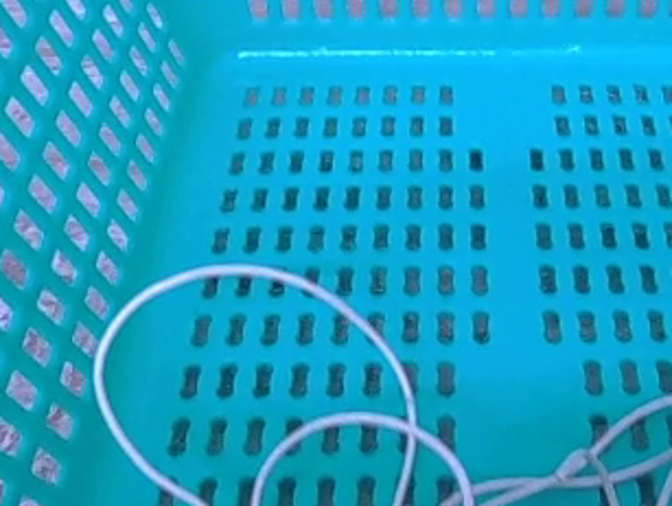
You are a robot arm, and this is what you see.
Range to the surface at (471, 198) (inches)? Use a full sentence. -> Relative to the camera, the surface at (471, 198) sits at a depth of 10.3in.
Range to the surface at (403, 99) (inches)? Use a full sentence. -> Relative to the camera, the surface at (403, 99) sits at a depth of 11.4in.
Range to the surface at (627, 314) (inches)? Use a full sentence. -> Relative to the camera, the surface at (627, 314) sits at a depth of 8.7in.
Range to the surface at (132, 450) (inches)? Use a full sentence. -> Relative to the camera, the surface at (132, 450) sits at a depth of 8.2in.
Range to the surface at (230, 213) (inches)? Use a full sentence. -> Relative to the camera, the surface at (230, 213) sits at a depth of 10.3in.
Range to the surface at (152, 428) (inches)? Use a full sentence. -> Relative to the camera, the surface at (152, 428) sits at a depth of 8.5in.
